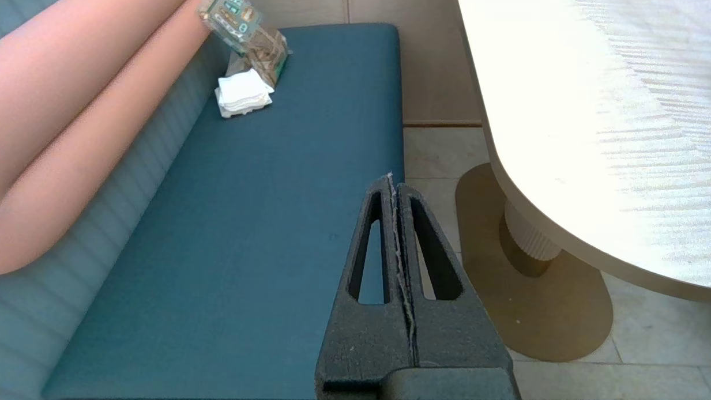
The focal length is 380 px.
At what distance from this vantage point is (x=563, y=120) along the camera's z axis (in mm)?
395

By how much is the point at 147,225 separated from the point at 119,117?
0.226 meters

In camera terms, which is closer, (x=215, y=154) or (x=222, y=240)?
(x=222, y=240)

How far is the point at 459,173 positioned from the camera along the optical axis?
54.57 inches

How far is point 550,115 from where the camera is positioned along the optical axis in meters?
0.401

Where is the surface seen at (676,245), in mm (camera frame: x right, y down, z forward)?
(248, 35, 284)

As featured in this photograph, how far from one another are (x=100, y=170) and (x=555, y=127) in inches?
24.36

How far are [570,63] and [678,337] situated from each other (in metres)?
0.897

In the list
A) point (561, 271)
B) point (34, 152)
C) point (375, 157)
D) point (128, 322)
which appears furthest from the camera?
point (561, 271)

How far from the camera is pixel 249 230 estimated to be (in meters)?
0.710

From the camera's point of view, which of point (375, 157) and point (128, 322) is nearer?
point (128, 322)

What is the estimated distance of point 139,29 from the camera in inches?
26.46

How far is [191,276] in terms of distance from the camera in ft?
2.130

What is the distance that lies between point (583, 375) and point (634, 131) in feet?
2.522

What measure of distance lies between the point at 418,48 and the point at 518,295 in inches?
36.45

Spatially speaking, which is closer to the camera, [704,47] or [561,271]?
[704,47]

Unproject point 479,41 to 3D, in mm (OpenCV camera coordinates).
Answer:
(173, -222, 523)

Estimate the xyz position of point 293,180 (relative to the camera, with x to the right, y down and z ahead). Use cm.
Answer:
(-13.0, -4.1, 79.4)

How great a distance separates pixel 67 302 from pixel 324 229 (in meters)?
0.425

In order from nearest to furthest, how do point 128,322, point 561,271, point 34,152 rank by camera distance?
point 34,152 < point 128,322 < point 561,271

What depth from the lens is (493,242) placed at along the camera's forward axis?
3.760 ft

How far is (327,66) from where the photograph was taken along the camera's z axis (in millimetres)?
1111

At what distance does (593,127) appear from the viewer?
384 millimetres
